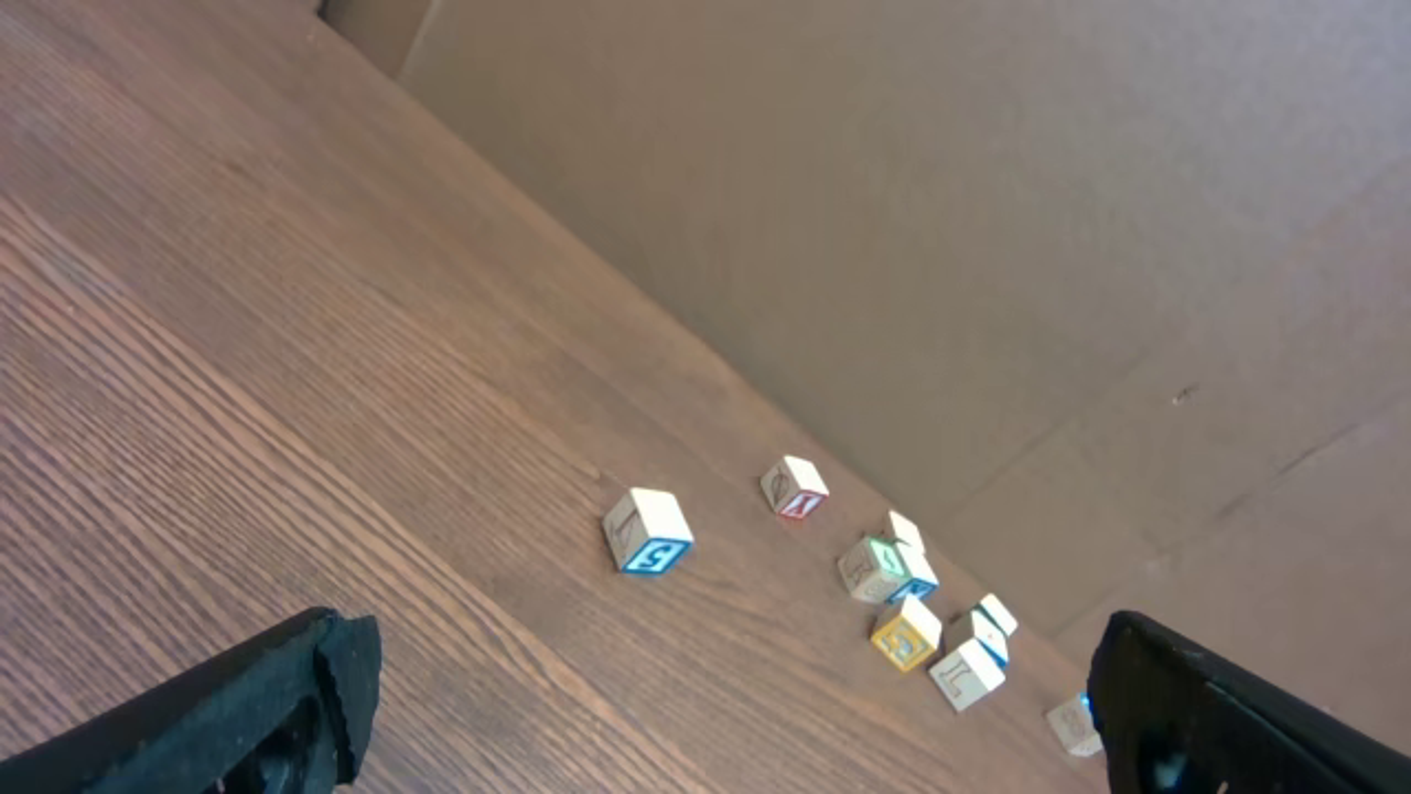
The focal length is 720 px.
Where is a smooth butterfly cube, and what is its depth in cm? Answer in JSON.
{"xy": [909, 627], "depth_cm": 44.5}
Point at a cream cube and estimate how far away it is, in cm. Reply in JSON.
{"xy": [644, 526], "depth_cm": 34.7}
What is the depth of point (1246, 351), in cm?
53.8
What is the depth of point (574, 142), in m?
0.642
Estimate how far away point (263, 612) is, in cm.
23.4
